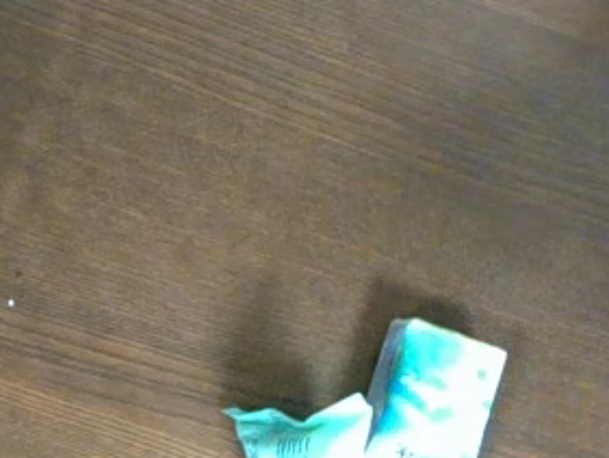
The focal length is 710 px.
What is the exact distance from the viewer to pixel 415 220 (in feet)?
1.323

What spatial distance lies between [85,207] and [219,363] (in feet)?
0.355

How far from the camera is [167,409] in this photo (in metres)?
0.348

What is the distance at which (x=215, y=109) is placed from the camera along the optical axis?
0.390m

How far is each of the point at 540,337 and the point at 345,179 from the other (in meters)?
0.135

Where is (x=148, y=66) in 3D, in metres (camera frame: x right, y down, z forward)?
(-0.086, -0.089, 0.386)

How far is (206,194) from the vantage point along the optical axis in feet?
1.240

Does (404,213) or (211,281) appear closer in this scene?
(211,281)

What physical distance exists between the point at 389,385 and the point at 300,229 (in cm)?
9.4

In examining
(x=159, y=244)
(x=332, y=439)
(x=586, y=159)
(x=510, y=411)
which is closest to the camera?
(x=332, y=439)

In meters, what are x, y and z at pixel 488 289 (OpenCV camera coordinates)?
(0.097, 0.034, 0.404)

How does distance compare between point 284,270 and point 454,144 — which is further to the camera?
point 454,144

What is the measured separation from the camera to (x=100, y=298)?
1.154 feet

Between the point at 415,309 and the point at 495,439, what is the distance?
0.260 feet

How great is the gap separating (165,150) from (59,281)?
0.090m

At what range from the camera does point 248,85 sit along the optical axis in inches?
15.65

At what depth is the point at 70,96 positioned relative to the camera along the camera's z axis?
0.372m

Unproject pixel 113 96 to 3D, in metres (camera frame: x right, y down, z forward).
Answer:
(-0.104, -0.072, 0.377)

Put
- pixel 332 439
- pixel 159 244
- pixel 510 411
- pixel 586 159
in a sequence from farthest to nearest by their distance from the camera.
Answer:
1. pixel 586 159
2. pixel 510 411
3. pixel 159 244
4. pixel 332 439

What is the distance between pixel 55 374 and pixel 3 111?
0.470 feet

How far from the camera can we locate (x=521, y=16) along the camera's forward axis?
447 mm

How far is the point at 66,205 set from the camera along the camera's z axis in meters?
0.358
